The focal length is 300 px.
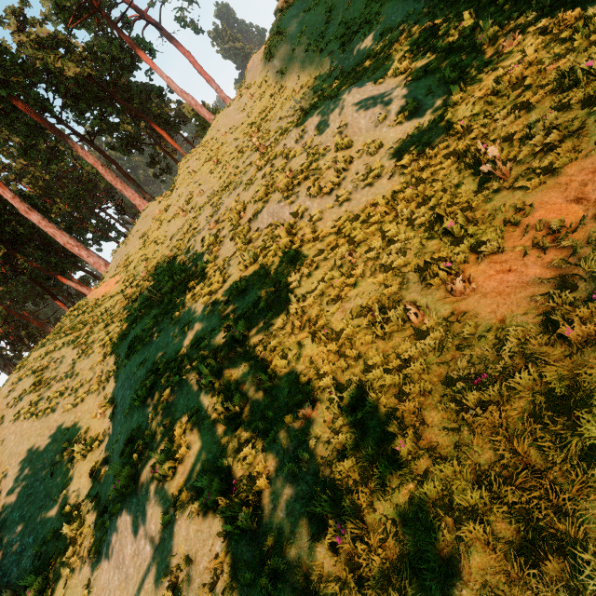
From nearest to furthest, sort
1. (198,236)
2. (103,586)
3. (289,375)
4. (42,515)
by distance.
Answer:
(289,375) < (103,586) < (42,515) < (198,236)

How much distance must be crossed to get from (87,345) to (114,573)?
1025cm

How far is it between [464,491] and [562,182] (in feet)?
16.2

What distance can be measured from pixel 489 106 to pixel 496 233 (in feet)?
14.3

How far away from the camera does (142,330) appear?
11.1m

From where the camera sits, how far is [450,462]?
10.8ft

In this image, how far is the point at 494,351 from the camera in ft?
12.5

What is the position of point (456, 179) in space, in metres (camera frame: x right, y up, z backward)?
(3.51, 2.63, -6.59)

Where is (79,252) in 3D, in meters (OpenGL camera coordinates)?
(-17.91, 3.70, -24.44)

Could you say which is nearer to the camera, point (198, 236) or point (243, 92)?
point (198, 236)

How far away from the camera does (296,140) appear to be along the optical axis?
12.1 m

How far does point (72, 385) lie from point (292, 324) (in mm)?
11481

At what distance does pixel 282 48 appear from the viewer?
20531 mm

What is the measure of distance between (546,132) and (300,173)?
6.84m

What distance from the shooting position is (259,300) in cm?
790

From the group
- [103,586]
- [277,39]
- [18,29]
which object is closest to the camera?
[103,586]

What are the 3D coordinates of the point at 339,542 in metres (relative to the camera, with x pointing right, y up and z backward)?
(0.46, -2.74, -3.34)

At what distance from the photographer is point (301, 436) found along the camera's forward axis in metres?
4.81

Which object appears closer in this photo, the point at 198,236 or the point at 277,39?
the point at 198,236

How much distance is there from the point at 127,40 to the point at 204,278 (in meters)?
32.4

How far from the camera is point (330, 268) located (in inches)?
278

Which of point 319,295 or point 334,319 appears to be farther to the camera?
point 319,295

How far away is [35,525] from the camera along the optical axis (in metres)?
8.93
